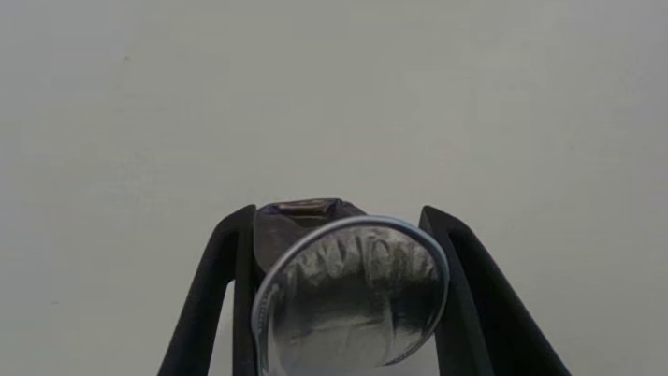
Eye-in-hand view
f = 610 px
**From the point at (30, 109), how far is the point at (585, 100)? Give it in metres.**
about 0.16m

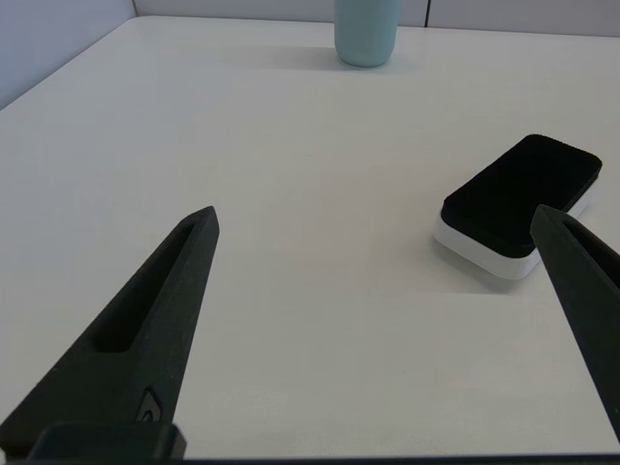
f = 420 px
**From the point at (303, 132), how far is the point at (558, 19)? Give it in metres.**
about 0.44m

